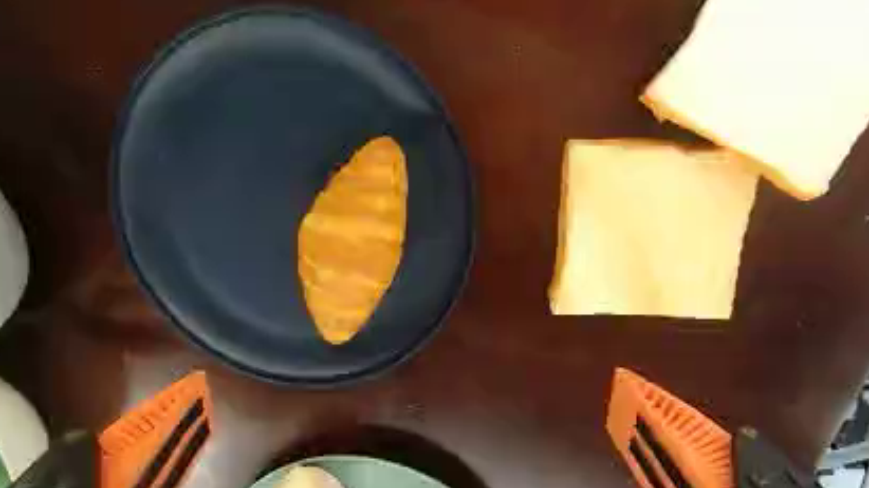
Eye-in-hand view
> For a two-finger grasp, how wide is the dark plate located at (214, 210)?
About 25.3cm.
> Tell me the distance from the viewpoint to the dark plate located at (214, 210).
About 36.1cm.
